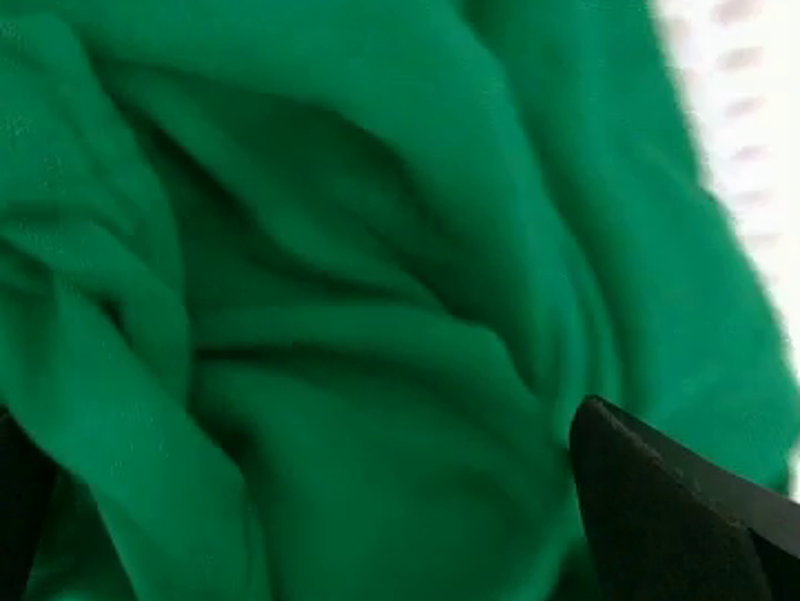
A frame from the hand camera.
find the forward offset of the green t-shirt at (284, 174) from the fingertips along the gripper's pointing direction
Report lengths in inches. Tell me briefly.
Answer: Looks like 0.6 inches.
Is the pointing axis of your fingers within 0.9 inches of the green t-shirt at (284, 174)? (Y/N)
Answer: N.
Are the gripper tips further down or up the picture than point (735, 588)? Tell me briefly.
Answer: The gripper tips are further up in the picture.
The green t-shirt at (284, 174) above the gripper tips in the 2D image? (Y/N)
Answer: Y.
